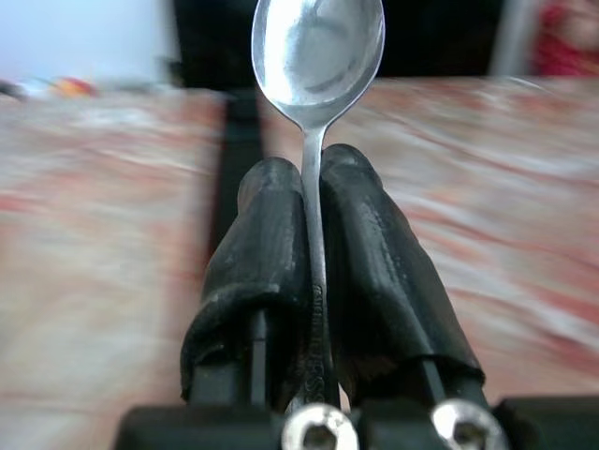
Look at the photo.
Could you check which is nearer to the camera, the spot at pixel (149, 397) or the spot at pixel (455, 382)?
Going with the spot at pixel (455, 382).
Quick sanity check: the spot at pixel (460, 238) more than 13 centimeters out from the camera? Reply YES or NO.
YES
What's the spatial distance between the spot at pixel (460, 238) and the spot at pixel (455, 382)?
roughly 25.6 centimeters
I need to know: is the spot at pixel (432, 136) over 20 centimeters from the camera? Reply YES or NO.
YES
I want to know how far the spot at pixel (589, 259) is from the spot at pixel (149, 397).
Close to 30.7 centimeters.
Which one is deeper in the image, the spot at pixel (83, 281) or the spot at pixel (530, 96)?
The spot at pixel (530, 96) lies farther out.
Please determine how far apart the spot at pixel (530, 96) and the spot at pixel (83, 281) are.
Estimated: 88.5 centimeters.
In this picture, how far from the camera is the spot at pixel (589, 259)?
Estimated at 27.6 centimeters.
